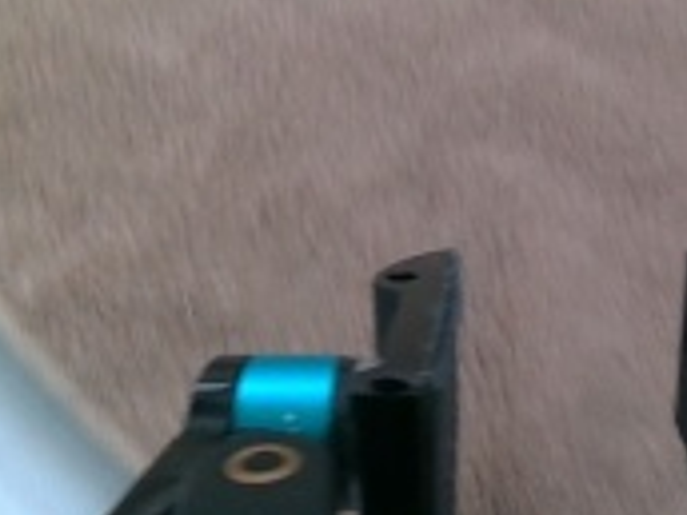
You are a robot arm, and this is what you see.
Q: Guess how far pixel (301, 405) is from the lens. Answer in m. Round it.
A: 0.08m, roughly.
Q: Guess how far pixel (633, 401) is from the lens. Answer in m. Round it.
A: 0.16m, roughly.
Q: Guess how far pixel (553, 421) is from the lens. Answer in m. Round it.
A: 0.16m, roughly.
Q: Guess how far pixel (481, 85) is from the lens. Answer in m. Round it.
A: 0.22m, roughly.
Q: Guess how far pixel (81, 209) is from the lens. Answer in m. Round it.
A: 0.20m, roughly.
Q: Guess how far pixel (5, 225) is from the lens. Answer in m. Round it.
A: 0.20m, roughly.
